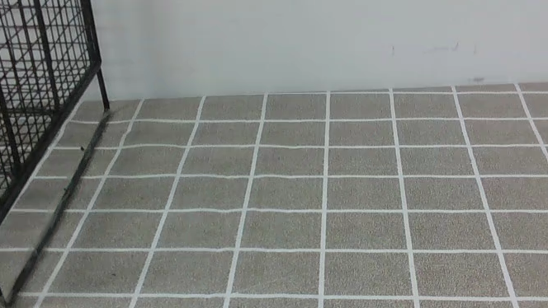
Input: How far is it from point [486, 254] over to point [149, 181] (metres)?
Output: 0.217 metres
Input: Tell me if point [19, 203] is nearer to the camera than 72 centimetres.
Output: yep
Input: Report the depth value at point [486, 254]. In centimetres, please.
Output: 41.2 centimetres
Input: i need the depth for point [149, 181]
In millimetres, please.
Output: 489 millimetres
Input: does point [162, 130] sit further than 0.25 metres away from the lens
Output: yep
